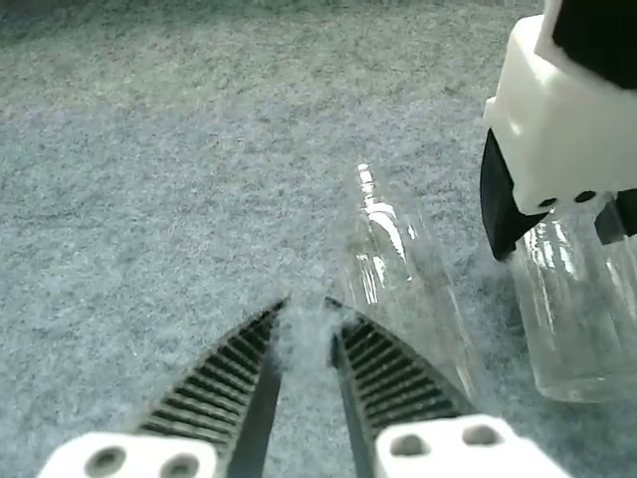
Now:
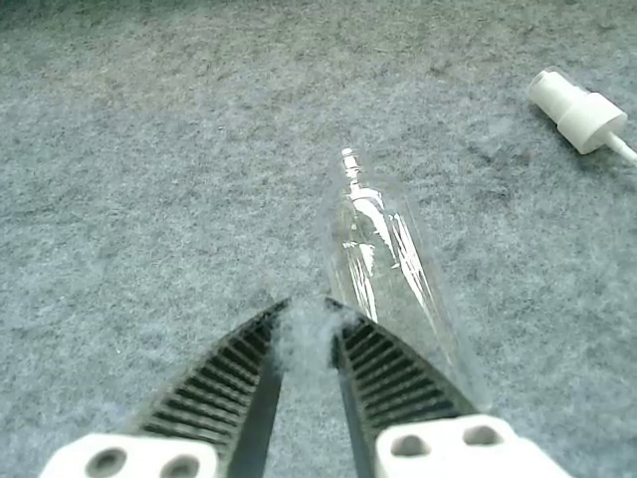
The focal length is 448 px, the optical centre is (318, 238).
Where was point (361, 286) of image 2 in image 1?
[374, 297]
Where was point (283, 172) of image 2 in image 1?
[299, 185]
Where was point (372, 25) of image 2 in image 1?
[389, 44]
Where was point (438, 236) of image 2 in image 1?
[450, 251]
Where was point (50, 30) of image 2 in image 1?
[75, 40]
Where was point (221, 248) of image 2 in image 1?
[237, 256]
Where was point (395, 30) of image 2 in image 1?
[411, 49]
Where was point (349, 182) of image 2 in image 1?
[364, 196]
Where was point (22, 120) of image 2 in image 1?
[47, 127]
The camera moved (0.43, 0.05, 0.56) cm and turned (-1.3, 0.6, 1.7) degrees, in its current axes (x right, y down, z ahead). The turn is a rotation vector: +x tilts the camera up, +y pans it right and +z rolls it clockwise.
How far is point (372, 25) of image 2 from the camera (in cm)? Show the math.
Match in image 1: (389, 44)
Lens distortion: small
With the camera's turn undone = (389, 44) rotated by (1.3, -0.6, -1.7) degrees = (379, 30)
Shift in x = 379 - 372 = 7 px, too small to triangulate
Depth ~ 26.2 cm
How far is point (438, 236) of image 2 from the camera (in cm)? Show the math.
Match in image 1: (450, 251)
Lens distortion: small
With the camera's turn undone = (450, 251) rotated by (1.3, -0.6, -1.7) degrees = (445, 237)
Shift in x = 445 - 438 = 7 px, too small to triangulate
Depth ~ 19.9 cm
